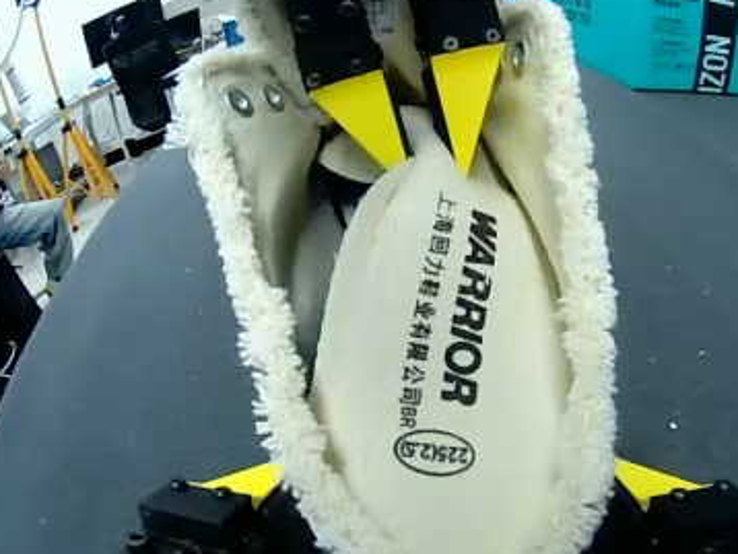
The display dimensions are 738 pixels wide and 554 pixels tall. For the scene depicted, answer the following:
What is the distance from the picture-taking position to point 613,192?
0.204m

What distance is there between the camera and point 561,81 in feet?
0.299

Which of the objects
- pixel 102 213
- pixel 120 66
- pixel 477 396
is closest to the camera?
pixel 477 396

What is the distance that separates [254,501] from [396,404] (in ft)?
0.118

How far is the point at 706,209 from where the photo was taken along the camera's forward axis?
181 millimetres

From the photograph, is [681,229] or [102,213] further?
[102,213]

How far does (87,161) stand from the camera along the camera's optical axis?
2.519 m

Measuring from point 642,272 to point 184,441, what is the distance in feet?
0.628

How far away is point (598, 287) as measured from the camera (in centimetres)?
8.1

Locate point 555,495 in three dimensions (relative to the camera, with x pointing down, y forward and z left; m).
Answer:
(0.039, 0.064, -0.031)

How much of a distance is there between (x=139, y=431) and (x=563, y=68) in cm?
18.4

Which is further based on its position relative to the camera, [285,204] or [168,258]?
[168,258]

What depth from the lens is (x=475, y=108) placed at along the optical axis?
0.104m

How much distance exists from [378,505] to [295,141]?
3.99 inches

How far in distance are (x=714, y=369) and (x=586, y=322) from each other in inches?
3.37

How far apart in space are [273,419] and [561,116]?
3.68 inches

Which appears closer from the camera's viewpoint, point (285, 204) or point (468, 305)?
point (468, 305)

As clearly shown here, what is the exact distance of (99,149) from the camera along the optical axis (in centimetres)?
300.6

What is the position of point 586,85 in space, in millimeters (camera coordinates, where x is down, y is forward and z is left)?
(-193, 356, -205)

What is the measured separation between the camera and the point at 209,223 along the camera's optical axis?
0.832 feet

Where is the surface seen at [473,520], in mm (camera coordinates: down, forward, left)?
(43, 66, -17)

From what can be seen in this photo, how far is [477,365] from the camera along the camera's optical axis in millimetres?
85

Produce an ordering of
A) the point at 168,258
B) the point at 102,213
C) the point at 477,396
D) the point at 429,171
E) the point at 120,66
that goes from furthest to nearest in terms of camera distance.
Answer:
the point at 102,213 → the point at 120,66 → the point at 168,258 → the point at 429,171 → the point at 477,396
